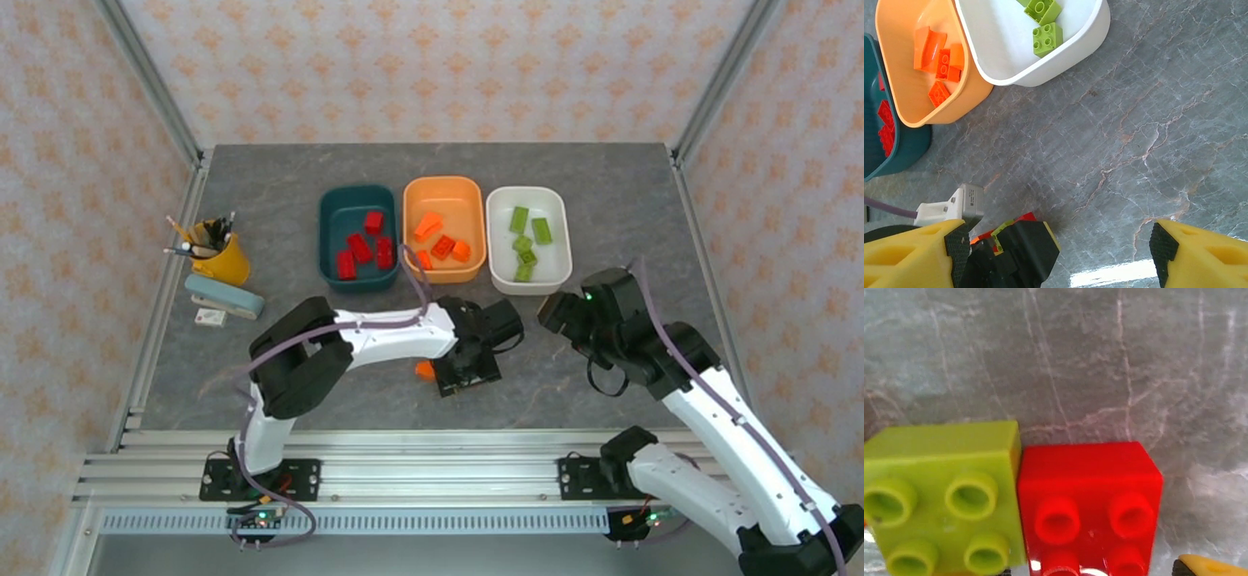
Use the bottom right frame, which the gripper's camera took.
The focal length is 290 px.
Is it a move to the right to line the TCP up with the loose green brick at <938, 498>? no
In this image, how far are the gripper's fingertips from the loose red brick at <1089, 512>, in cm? 3.7 centimetres
